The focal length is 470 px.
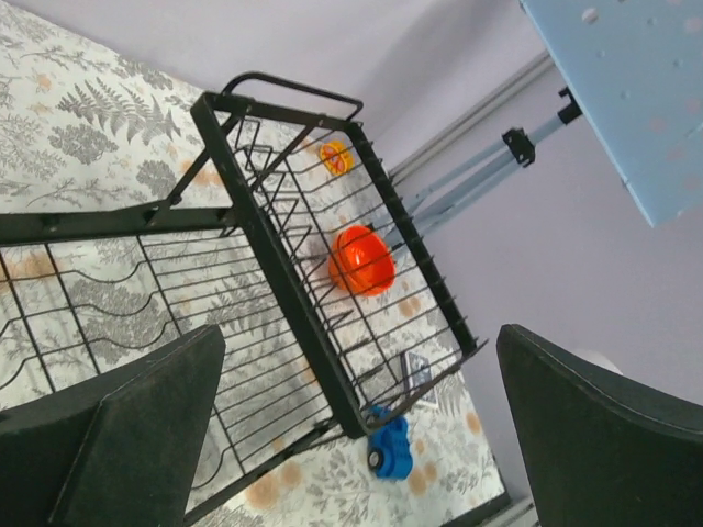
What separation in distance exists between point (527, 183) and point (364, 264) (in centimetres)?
38.6

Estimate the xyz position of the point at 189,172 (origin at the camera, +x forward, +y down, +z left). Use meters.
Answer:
(0.437, -0.083, 0.148)

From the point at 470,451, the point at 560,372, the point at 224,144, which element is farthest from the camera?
the point at 470,451

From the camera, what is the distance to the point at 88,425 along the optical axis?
7.7cm

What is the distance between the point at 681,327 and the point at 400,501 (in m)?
0.510

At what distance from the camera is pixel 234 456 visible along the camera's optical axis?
0.493 m

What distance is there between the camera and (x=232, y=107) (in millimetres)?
364

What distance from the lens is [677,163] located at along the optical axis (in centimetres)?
55.9

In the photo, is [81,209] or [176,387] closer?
[176,387]

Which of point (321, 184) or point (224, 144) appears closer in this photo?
point (224, 144)

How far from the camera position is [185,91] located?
723 mm

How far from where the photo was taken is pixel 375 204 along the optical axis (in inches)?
38.14

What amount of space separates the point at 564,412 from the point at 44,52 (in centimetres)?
69.1

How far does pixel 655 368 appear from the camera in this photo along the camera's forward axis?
73.2 centimetres

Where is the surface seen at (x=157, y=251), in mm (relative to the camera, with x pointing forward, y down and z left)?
(548, -13, 221)

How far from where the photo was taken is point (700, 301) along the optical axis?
700mm

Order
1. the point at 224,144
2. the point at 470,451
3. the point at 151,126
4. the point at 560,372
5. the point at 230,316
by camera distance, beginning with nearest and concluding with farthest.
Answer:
the point at 560,372, the point at 224,144, the point at 230,316, the point at 151,126, the point at 470,451

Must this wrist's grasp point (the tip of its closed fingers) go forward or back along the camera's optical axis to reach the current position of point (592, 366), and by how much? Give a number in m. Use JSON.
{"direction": "back", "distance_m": 0.049}

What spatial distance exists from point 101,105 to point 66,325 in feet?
0.988

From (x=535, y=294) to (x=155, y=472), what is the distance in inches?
33.81

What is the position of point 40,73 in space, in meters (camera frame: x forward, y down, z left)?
(0.558, -0.221, 0.360)

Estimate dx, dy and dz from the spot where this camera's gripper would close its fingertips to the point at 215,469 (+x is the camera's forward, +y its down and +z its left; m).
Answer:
(0.324, 0.186, 0.139)

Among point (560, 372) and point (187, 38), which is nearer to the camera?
point (560, 372)

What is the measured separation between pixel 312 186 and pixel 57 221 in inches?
18.69

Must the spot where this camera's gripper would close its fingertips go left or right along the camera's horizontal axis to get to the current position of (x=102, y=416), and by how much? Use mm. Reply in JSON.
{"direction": "left", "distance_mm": 46}

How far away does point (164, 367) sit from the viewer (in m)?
0.106

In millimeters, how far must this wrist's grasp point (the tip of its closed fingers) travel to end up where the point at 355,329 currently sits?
587
